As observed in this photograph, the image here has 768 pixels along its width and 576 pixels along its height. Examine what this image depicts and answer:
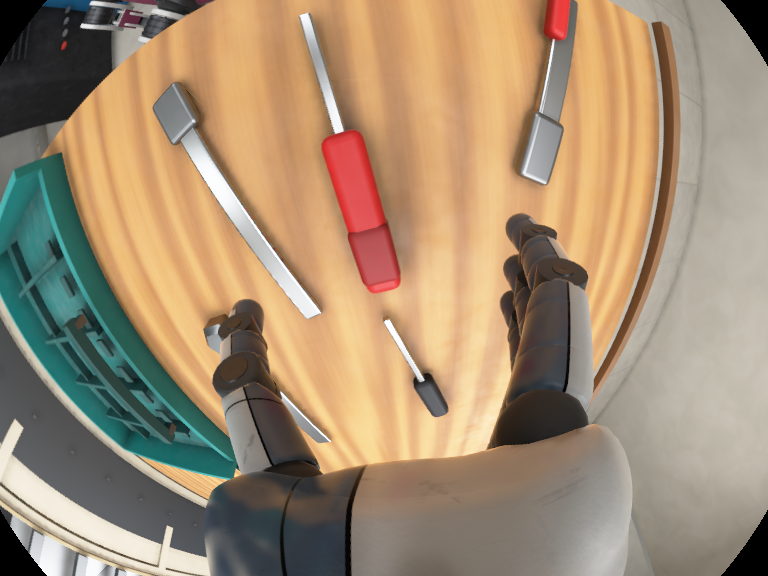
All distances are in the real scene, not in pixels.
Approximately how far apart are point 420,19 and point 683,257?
8.262 feet

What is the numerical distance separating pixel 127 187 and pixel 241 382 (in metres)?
0.260

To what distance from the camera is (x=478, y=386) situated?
0.341 metres

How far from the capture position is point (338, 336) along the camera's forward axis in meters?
0.274

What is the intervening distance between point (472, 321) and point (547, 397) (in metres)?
0.246

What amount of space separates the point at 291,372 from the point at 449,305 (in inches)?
7.96

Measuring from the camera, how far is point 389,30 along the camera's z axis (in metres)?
0.129

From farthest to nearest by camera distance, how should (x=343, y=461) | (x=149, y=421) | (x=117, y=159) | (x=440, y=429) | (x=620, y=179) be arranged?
(x=343, y=461)
(x=440, y=429)
(x=149, y=421)
(x=620, y=179)
(x=117, y=159)

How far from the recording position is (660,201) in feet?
0.622

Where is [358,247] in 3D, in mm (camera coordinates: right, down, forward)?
(-19, -30, 193)

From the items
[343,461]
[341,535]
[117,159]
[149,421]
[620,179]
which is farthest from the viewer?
[343,461]

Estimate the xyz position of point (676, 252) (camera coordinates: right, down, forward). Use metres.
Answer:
(2.191, -0.266, 1.117)

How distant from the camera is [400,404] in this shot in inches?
13.74

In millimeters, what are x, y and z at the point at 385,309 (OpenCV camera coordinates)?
(1, 21, 259)

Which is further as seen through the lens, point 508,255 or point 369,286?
point 508,255

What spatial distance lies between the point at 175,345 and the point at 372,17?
0.412 metres

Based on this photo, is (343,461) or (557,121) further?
(343,461)

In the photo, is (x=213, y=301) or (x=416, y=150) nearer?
(x=416, y=150)

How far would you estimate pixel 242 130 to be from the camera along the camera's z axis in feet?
0.531

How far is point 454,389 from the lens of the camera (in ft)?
1.113

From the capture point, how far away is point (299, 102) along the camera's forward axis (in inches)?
6.15

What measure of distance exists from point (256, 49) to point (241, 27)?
0.029 m

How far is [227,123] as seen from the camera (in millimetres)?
156
